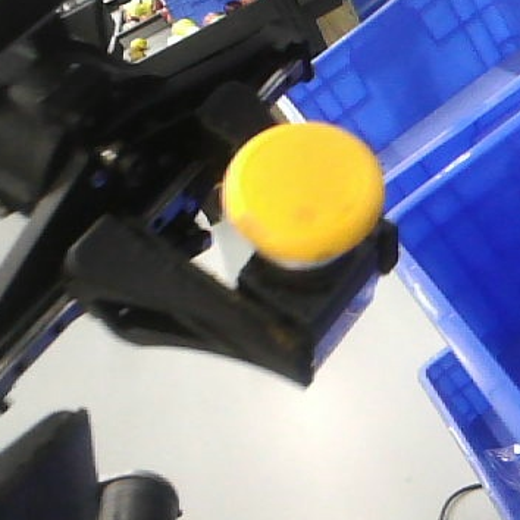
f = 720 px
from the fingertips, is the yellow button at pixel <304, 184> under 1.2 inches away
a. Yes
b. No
b
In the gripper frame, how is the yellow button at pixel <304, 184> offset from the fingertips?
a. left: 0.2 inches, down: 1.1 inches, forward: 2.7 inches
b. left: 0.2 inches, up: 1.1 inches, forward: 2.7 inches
b
